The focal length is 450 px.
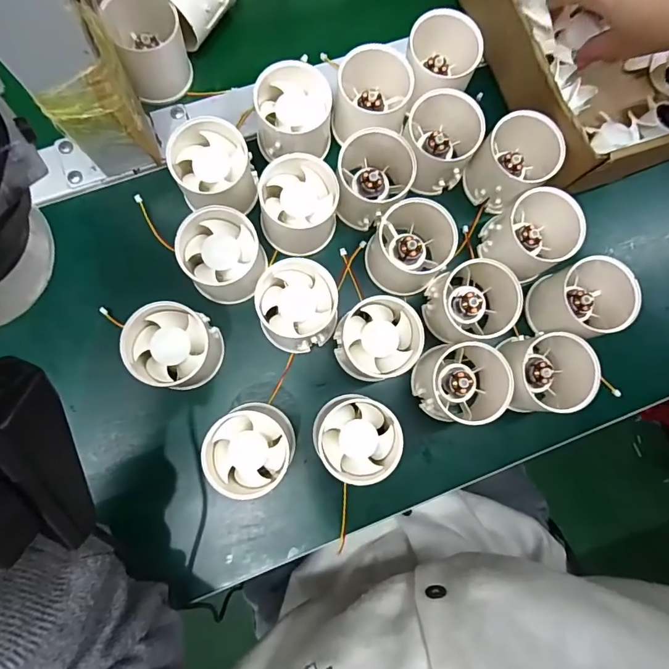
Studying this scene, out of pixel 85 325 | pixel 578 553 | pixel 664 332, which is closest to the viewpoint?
pixel 85 325

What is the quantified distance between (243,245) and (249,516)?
0.187 m

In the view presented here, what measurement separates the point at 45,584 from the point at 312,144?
0.292 metres

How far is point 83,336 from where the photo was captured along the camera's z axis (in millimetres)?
316

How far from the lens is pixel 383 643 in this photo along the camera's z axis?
244 millimetres

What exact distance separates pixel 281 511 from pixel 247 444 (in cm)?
6.9

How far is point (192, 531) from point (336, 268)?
210 millimetres

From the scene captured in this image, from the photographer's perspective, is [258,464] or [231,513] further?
[231,513]

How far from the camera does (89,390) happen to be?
12.41 inches

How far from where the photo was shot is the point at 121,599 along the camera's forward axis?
245 millimetres

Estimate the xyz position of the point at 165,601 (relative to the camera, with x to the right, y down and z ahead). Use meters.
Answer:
(-0.102, 0.161, 0.272)

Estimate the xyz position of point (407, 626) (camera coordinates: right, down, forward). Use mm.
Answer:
(41, 165, 255)

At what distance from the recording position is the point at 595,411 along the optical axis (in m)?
0.333

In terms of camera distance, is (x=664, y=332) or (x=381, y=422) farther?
(x=664, y=332)

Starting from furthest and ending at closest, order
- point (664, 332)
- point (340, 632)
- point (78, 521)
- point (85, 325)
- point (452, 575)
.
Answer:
1. point (664, 332)
2. point (85, 325)
3. point (452, 575)
4. point (340, 632)
5. point (78, 521)

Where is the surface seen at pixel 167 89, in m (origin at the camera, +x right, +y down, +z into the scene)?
(-0.125, -0.183, 0.338)

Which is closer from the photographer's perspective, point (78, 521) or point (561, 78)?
point (78, 521)

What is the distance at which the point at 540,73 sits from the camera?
0.300 meters

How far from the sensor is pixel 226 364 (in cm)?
32.8

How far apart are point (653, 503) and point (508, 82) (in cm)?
105.3

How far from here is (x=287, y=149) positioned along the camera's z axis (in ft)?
1.040

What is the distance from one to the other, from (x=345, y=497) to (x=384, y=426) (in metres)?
0.064

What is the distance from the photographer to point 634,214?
0.366 m
